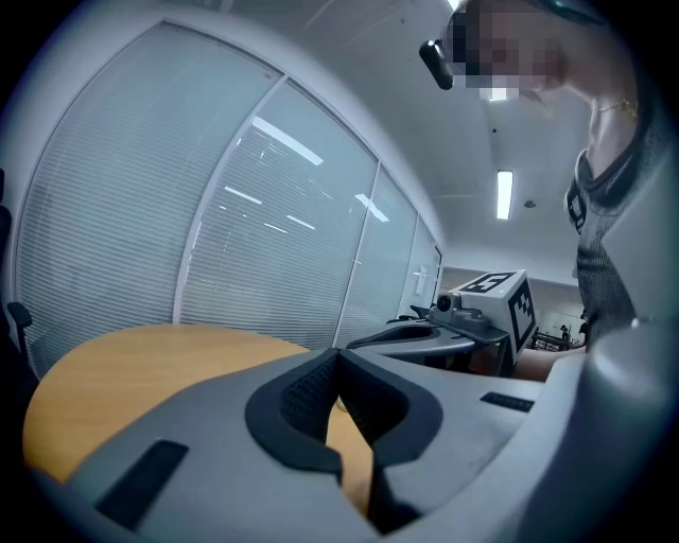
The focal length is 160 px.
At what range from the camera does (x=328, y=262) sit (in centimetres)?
115.9

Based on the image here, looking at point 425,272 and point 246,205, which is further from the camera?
point 425,272

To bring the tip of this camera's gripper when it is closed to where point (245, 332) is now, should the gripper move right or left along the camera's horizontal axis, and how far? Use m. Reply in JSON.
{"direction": "left", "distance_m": 0.495}

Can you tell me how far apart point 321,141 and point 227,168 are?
2.271 ft

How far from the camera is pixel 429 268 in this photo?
9.261 ft

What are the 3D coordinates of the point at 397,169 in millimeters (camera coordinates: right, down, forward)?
(691, -1227, 1663)

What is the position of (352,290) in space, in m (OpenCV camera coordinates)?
(0.115, 0.160, 1.371)

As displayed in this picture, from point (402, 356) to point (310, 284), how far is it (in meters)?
1.005

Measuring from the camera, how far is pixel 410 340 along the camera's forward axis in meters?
0.120

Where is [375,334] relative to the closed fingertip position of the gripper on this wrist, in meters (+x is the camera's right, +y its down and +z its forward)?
(0.027, 0.008, 0.039)

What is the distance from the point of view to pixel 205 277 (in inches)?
25.60

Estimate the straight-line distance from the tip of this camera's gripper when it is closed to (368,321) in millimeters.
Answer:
1605

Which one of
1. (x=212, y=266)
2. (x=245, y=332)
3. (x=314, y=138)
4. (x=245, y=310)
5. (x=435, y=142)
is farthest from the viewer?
(x=435, y=142)

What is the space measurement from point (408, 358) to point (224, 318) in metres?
0.927

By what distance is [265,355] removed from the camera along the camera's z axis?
0.587 metres

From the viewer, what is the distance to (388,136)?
1506 mm

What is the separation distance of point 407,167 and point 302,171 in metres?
1.670

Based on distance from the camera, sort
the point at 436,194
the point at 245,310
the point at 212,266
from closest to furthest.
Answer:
the point at 212,266, the point at 245,310, the point at 436,194

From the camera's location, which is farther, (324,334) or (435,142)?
(435,142)

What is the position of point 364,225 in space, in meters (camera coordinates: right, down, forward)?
(0.220, -0.409, 1.371)

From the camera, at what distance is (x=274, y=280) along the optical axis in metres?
0.904

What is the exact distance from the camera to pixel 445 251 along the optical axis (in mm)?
3499

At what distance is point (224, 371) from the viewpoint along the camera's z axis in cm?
39.9

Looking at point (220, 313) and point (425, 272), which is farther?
point (425, 272)

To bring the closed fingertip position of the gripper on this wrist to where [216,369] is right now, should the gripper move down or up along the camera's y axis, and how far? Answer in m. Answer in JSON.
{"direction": "down", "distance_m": 0.262}

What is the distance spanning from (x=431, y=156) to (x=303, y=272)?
2.747 meters

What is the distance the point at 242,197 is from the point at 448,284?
13.986 ft
